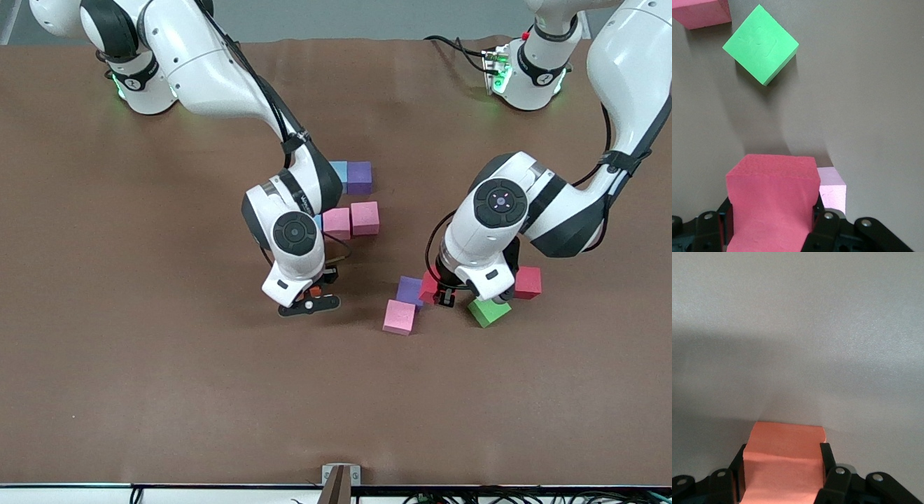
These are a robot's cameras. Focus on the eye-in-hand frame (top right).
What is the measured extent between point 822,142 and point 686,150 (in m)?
0.202

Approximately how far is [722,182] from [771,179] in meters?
0.214

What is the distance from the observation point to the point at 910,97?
1.015 feet

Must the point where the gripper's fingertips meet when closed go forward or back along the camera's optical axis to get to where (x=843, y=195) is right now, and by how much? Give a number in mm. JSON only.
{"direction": "forward", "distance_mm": 95}

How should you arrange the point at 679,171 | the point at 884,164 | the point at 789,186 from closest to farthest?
the point at 789,186 → the point at 679,171 → the point at 884,164

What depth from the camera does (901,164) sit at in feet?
1.069

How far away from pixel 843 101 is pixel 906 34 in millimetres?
128

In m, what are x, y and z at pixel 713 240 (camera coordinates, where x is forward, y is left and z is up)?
(0.086, 0.037, -0.050)

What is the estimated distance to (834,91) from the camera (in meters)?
0.298

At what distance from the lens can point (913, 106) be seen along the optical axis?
1.024 feet

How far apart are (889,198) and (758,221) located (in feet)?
0.907

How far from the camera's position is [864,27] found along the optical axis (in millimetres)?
287

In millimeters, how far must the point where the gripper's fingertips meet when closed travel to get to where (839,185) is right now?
116

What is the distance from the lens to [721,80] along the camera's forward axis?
0.281 meters

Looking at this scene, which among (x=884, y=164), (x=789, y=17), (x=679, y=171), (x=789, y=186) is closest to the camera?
(x=789, y=186)

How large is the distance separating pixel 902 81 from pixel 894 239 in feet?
0.861

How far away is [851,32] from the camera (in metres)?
0.287

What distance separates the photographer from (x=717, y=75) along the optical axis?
0.917ft

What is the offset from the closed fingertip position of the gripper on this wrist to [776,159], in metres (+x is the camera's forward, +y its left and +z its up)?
(0.002, -0.001, 0.037)

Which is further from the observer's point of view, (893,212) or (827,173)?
(893,212)

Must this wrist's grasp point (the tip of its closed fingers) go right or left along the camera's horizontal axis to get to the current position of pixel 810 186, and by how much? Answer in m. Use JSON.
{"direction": "right", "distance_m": 0.026}

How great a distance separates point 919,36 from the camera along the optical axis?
29.6 centimetres

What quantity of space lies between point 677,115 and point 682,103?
1.8 cm

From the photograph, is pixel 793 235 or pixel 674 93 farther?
pixel 674 93

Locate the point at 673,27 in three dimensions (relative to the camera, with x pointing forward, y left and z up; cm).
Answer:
(26.5, 16.8, 13.2)

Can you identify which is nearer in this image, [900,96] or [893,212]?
[900,96]

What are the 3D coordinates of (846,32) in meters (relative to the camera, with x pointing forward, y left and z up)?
(0.286, -0.066, 0.129)
